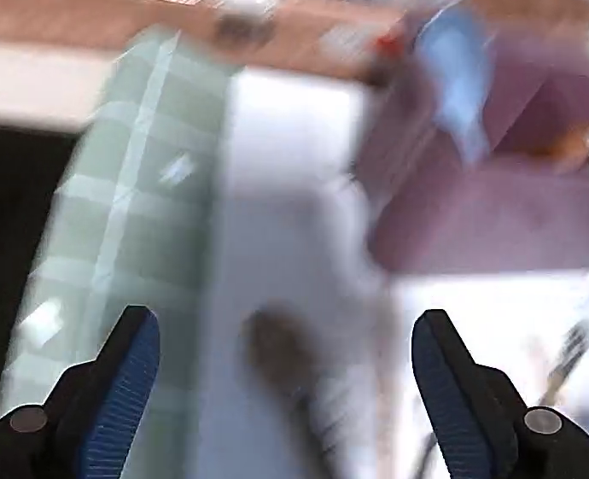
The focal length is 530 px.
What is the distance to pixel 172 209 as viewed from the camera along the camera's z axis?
0.856 ft

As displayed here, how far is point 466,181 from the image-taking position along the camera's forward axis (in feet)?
0.656

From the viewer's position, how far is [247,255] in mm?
263

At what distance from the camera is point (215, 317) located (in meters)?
0.240

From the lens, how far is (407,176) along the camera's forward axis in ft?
0.742

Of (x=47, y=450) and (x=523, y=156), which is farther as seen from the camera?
(x=523, y=156)

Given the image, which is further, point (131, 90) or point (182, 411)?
point (131, 90)

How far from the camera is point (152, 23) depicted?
299 millimetres

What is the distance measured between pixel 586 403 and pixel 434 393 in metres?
0.226

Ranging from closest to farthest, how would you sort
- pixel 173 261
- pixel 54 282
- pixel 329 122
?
pixel 54 282
pixel 173 261
pixel 329 122

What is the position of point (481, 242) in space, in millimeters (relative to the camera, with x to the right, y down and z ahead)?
(91, 3, 246)

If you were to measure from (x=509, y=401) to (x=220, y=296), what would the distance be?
0.591ft

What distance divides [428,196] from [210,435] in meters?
0.137

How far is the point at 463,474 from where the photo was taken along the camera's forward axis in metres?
0.080

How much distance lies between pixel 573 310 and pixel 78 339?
0.279 meters

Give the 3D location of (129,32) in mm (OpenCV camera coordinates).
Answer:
(-105, -129, 302)

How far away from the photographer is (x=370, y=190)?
0.892ft

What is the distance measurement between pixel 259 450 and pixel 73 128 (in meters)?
0.196

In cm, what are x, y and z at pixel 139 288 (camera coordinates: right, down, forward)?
(-7.0, 2.3, 23.2)

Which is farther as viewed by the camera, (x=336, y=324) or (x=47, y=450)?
(x=336, y=324)

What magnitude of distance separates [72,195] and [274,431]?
0.146m

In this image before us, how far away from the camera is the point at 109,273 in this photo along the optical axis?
9.01 inches

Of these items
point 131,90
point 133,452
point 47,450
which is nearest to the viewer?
point 47,450
